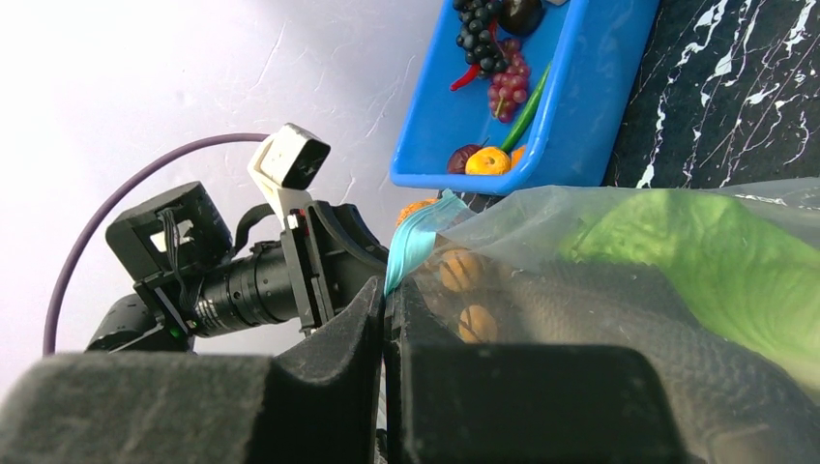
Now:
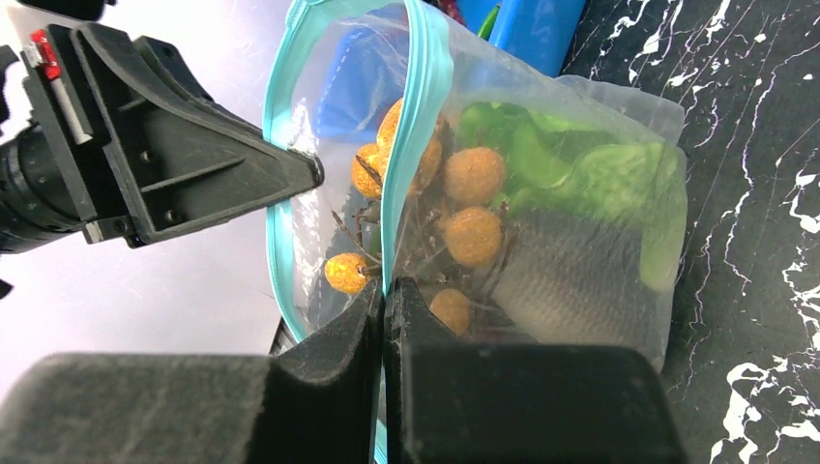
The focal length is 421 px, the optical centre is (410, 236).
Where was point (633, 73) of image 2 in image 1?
[706, 97]
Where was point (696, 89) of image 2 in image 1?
[779, 104]
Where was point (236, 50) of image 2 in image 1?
[323, 114]
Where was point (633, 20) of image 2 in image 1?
[702, 45]
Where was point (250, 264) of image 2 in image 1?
hidden
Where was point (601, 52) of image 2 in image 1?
[670, 80]
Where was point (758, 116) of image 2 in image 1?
out of view
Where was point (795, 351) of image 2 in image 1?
out of view
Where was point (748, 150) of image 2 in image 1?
out of view
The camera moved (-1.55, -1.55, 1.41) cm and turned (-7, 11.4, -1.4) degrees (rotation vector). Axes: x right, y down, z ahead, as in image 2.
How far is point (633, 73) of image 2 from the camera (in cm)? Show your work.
Same point in image 1: (706, 97)
Lens distortion: small
With the camera's turn undone = (706, 97) rotated by (7, -11.4, 1.4) degrees = (608, 62)
Parallax in x = 608 - 633 = -25 px
Pixels from centre = 608 - 410 = 198 px
Depth = (focal length · move right - pixels from centre · move ahead) / parallax = (421 · (-1.55) - 198 · 1.41) / (-25) = (-652.55 - 279.18) / (-25) = -931.73 / (-25) = 37.3 cm
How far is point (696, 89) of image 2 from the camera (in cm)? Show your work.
Same point in image 1: (779, 104)
Lens distortion: small
With the camera's turn undone = (779, 104) rotated by (7, -11.4, 1.4) degrees = (666, 75)
Parallax in x = 666 - 696 = -30 px
Pixels from centre = 666 - 410 = 256 px
Depth = (focal length · move right - pixels from centre · move ahead) / parallax = (421 · (-1.55) - 256 · 1.41) / (-30) = (-652.55 - 360.96) / (-30) = -1013.51 / (-30) = 33.8 cm
